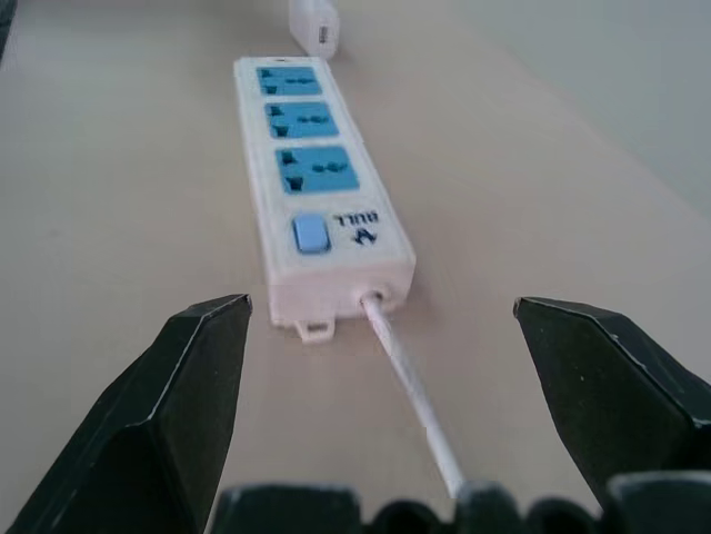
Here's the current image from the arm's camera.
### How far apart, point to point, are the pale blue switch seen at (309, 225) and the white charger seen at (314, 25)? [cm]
22.3

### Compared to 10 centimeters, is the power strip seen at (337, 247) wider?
no

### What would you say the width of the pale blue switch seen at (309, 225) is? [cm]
1.2

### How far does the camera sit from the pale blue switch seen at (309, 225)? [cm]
16.9

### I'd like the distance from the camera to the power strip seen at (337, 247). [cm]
16.6

